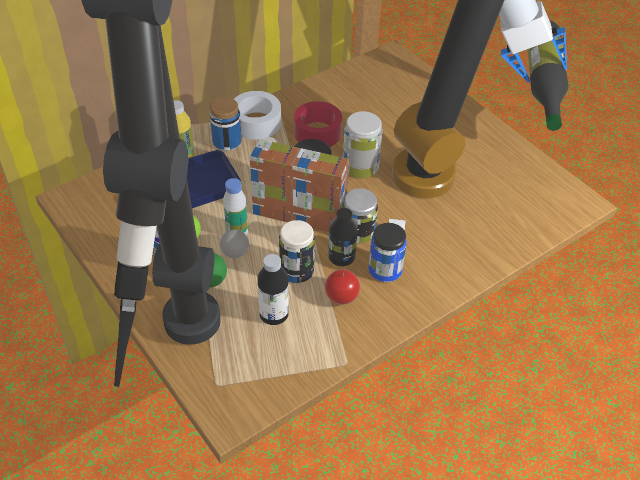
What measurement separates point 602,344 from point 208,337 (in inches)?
59.80

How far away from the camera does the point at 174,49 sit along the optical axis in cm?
197.8

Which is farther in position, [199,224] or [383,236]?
[199,224]

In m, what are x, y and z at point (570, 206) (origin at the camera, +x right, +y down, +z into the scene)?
(0.526, -0.070, 1.762)

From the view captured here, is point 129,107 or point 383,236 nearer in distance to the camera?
point 129,107

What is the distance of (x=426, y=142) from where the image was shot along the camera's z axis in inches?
65.61

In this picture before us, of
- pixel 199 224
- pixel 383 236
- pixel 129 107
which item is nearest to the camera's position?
pixel 129 107

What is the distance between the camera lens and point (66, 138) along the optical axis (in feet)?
6.39

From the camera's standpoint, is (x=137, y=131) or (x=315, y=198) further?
(x=315, y=198)

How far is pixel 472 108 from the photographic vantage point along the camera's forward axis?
197.0cm

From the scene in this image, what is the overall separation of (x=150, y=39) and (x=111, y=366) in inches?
65.86

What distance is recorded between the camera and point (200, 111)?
7.073 ft

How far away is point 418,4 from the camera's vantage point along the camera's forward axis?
3.80 meters

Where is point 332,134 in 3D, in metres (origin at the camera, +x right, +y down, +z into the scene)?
(0.028, -0.232, 1.846)

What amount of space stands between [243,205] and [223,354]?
0.30 metres

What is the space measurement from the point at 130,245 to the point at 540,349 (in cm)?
178.0

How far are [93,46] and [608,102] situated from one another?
2.25 m

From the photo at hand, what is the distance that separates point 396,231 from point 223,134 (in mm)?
480

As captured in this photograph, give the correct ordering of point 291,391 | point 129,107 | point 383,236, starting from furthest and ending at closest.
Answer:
point 383,236
point 291,391
point 129,107

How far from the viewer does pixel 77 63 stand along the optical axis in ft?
6.03

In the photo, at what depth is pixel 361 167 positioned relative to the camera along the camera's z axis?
1.77 m

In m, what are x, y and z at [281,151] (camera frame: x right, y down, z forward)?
(-0.074, -0.171, 1.616)

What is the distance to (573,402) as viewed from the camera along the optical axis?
243.9cm
